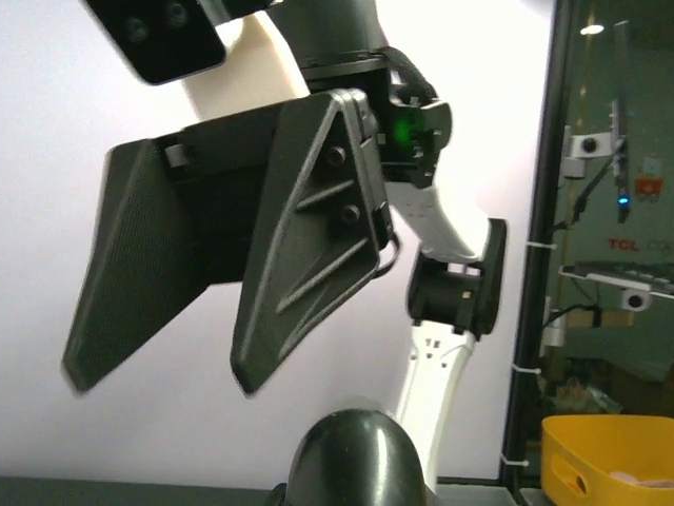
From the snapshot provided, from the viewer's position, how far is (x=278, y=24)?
0.231 metres

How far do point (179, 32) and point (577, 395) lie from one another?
3.093 m

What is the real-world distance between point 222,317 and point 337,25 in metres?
0.567

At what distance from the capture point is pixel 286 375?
2.416 ft

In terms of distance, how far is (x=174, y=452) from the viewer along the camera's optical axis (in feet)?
2.422

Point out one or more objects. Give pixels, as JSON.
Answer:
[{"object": "yellow bin", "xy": [628, 480]}]

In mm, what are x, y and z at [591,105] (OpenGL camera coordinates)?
(1449, 837, -2555)

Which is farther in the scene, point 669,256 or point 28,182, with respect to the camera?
point 669,256

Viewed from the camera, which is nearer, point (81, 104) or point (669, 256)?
point (81, 104)

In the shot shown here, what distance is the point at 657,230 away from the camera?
2.587m

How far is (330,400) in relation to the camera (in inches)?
29.19

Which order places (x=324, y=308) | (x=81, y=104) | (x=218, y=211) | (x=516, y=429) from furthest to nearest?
(x=516, y=429), (x=81, y=104), (x=218, y=211), (x=324, y=308)

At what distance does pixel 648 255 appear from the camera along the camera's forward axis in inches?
102.43

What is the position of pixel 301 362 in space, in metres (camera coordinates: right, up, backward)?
(-0.056, -0.175, -0.736)

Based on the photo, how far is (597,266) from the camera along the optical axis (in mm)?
685

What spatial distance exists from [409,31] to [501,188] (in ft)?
0.928

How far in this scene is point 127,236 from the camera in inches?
6.24

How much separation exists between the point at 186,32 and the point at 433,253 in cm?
36.1
